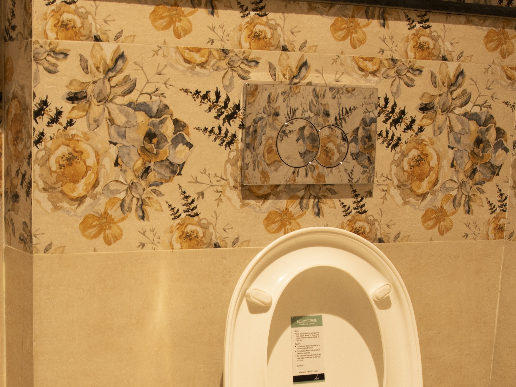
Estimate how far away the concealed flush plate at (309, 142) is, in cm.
155.8
